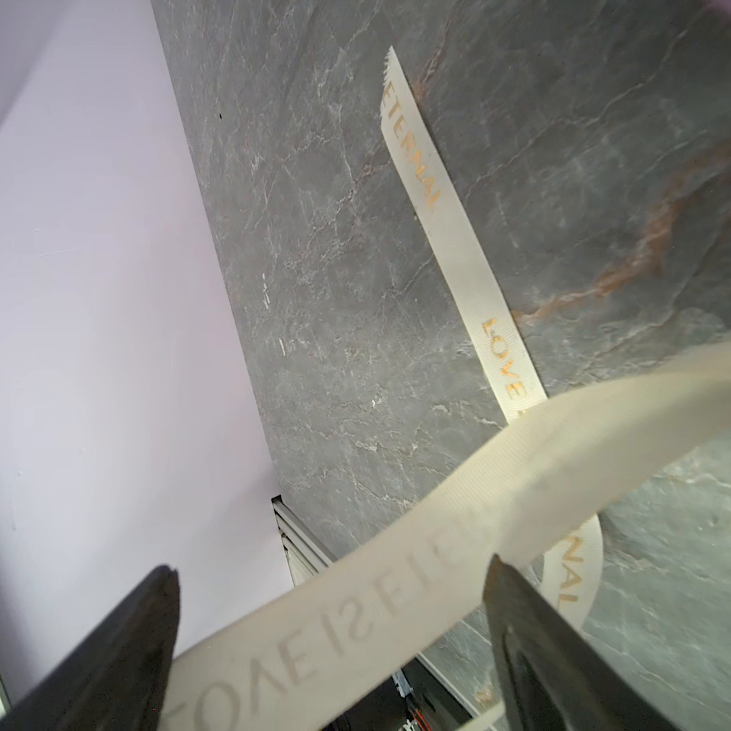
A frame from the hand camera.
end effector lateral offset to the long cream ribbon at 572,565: 10.2 cm right
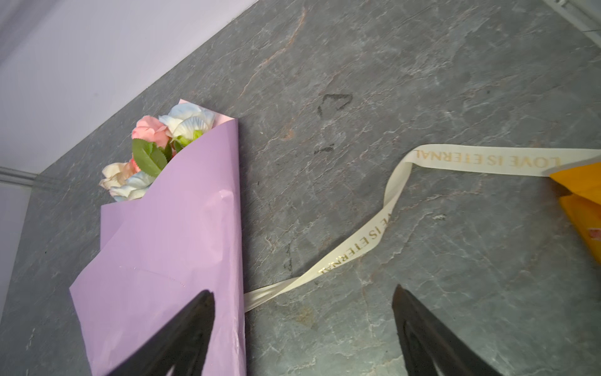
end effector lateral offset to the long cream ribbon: 19.2 cm right
